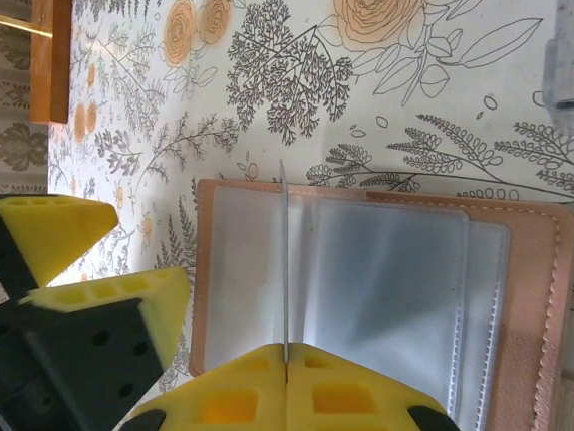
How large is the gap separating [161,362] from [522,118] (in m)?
0.149

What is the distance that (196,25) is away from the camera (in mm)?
222

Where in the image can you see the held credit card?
(284,265)

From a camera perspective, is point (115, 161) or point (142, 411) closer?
point (142, 411)

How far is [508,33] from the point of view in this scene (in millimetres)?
104

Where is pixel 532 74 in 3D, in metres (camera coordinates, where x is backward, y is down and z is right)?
(-0.100, -0.036, 0.063)

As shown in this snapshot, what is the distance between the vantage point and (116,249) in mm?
321

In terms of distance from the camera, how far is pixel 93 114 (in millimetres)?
360

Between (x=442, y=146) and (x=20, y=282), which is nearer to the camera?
(x=442, y=146)

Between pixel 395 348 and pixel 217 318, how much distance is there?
4.31 inches

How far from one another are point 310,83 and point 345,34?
0.023 m

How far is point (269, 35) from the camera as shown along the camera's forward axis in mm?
175

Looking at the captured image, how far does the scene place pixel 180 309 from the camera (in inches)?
6.65

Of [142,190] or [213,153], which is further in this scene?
[142,190]

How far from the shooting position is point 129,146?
29.7 centimetres

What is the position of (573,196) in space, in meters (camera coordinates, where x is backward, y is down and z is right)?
(-0.094, -0.005, 0.069)

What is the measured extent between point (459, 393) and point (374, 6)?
0.127m

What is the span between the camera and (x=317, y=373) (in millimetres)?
75
